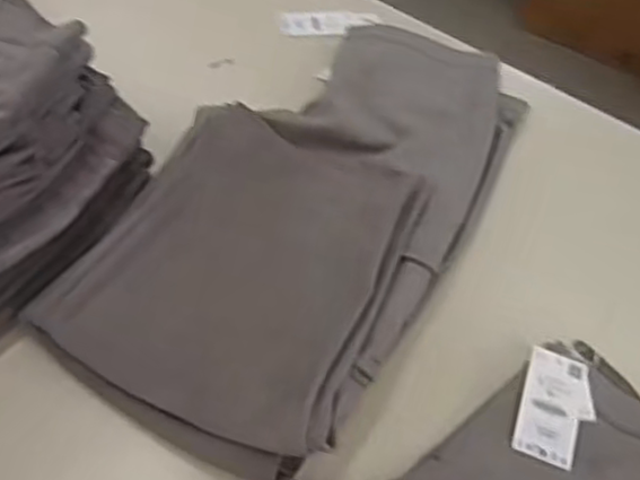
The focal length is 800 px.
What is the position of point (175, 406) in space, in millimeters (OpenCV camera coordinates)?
(-135, 155, 739)

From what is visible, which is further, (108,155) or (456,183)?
(456,183)

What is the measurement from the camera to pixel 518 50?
8.978ft

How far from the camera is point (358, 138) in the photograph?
94.8 cm

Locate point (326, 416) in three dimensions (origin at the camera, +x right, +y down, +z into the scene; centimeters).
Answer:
(0.6, 15.2, 69.2)

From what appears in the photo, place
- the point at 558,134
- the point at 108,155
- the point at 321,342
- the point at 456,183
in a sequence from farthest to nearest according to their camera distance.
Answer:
the point at 558,134 → the point at 456,183 → the point at 108,155 → the point at 321,342

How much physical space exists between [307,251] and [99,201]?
0.227 m

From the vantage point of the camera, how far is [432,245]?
0.853 metres

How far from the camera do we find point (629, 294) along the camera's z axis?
1073 mm

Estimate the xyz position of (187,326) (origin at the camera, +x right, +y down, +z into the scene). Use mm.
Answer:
(-128, 84, 763)

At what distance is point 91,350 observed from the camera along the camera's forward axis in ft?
2.482

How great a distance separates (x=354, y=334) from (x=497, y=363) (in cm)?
18.2

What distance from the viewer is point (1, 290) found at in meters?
0.749

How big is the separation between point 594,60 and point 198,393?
218.4 centimetres

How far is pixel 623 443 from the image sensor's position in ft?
2.488

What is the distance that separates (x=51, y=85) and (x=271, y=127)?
0.289 meters

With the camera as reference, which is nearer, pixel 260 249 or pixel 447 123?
pixel 260 249

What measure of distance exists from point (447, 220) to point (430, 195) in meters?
0.038

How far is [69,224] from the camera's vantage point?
2.542 feet

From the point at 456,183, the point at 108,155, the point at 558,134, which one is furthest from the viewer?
the point at 558,134

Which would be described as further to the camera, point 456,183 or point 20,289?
point 456,183

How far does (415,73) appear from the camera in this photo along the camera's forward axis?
40.14 inches

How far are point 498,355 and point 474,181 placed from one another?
209mm
